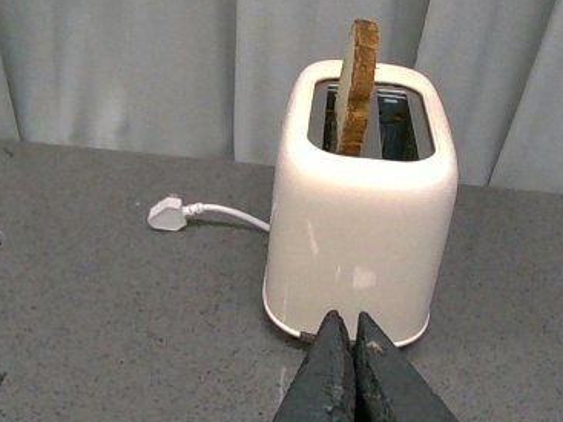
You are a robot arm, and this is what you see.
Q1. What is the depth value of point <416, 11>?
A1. 64.8 centimetres.

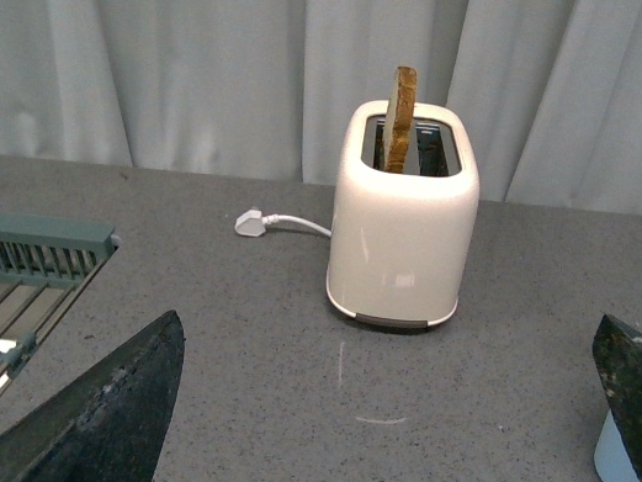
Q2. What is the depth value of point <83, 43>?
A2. 67.6 centimetres.

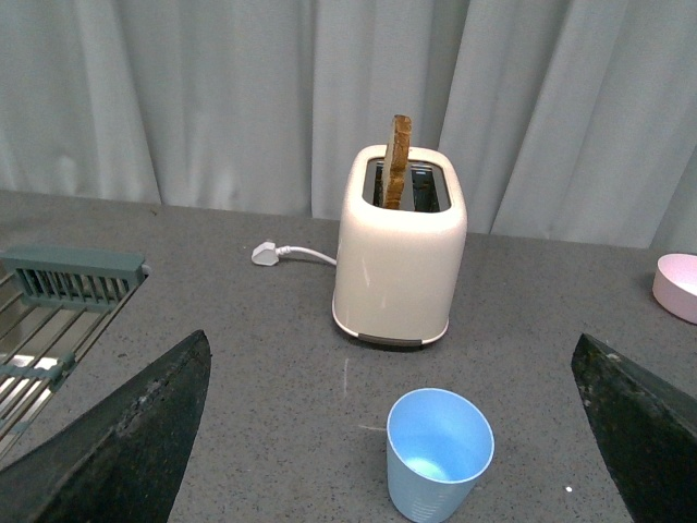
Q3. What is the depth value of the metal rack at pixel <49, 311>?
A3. 60.5 centimetres.

